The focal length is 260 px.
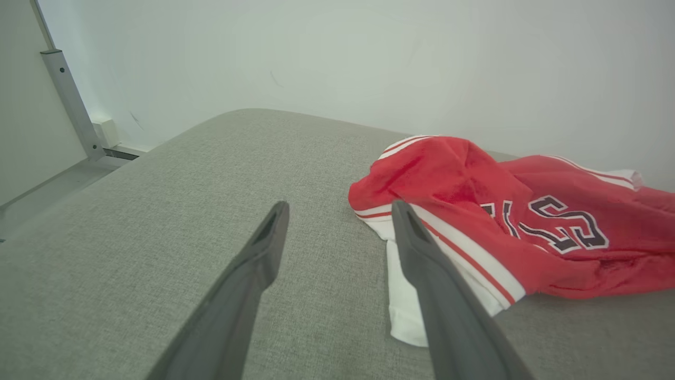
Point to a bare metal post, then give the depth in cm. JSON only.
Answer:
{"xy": [69, 100], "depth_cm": 61.7}

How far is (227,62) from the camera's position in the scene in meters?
0.61

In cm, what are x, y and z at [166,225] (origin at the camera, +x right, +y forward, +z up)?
(-15.2, 22.0, -2.2)

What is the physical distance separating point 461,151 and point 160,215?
270 millimetres

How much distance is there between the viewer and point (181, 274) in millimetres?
187

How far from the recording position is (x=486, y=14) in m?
0.48

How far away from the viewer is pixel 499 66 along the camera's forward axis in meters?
0.52

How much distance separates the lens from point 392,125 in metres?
0.62

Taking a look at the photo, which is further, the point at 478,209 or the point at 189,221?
the point at 189,221

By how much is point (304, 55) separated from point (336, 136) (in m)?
0.31

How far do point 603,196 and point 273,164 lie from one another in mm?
321

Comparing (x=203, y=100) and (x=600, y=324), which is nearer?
(x=600, y=324)

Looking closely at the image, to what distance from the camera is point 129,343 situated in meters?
0.15

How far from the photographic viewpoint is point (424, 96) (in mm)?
573

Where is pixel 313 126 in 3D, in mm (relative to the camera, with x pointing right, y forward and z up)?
(-42, 420, 124)

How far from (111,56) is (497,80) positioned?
982 mm

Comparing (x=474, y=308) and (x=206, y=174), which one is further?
(x=206, y=174)

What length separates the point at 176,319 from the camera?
0.17m
